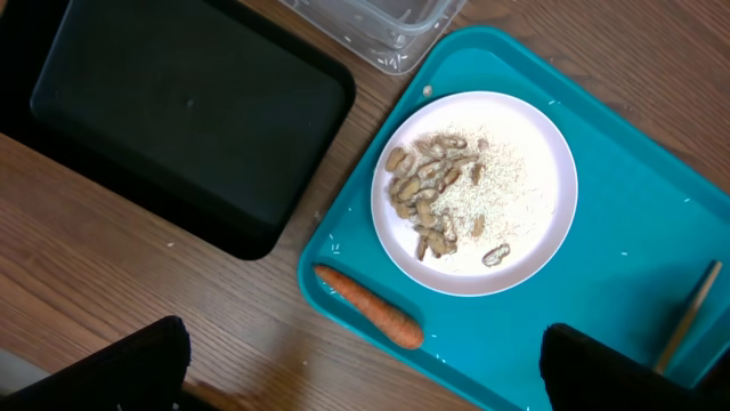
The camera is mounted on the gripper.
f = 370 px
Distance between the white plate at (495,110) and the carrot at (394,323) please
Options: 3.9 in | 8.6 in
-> 8.6 in
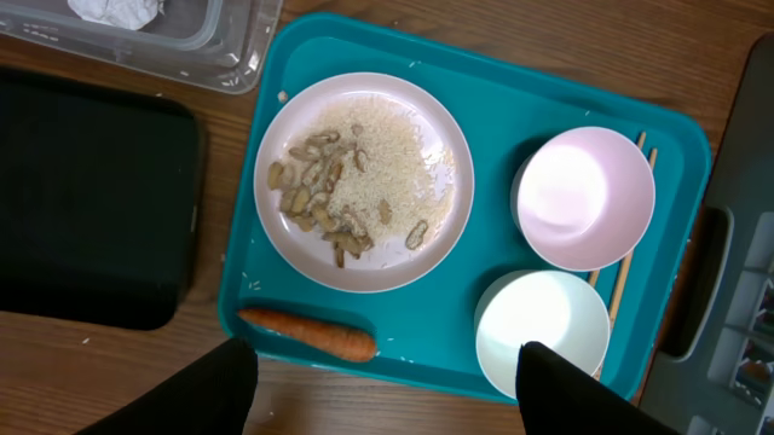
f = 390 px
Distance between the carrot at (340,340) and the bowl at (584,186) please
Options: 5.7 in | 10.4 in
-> 10.4 in
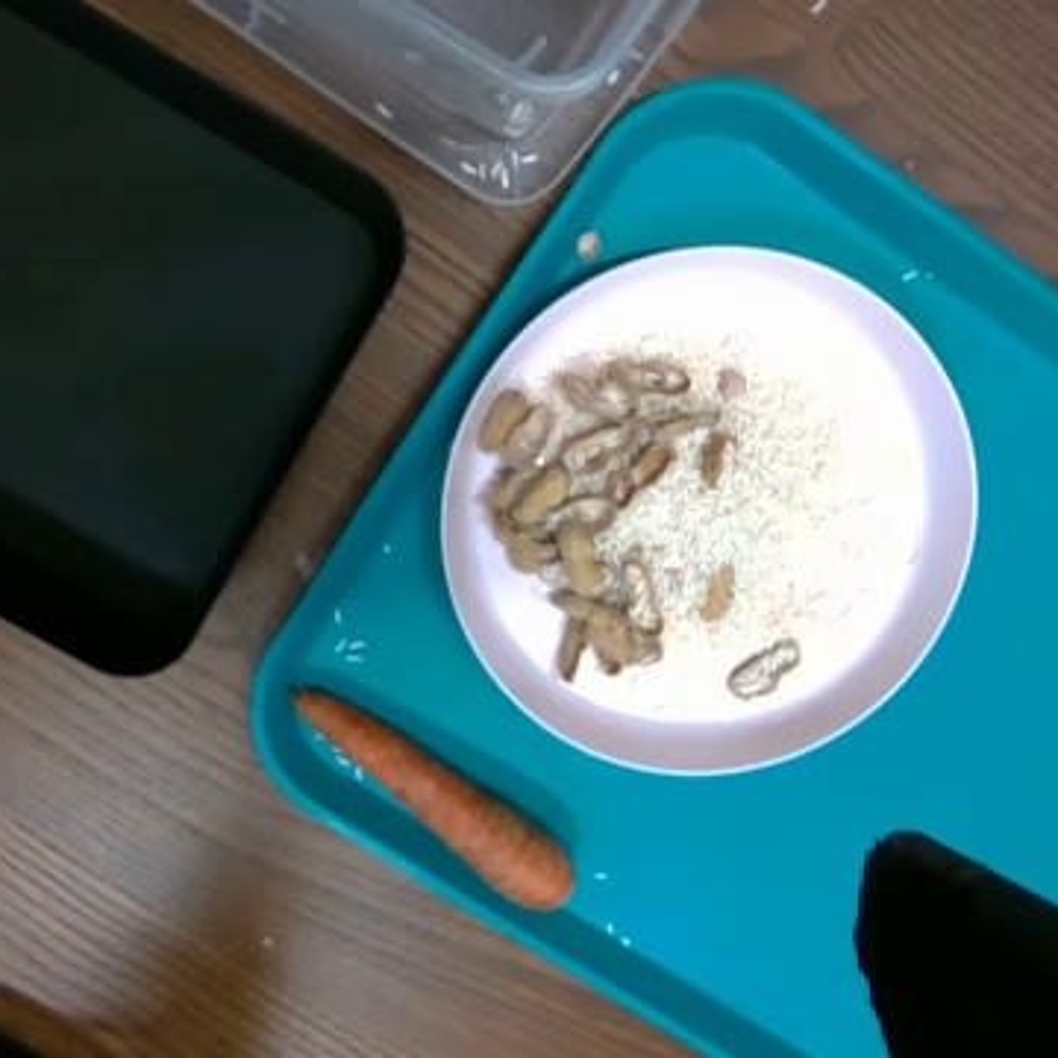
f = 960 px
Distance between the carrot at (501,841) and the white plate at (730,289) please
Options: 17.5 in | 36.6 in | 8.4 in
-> 8.4 in
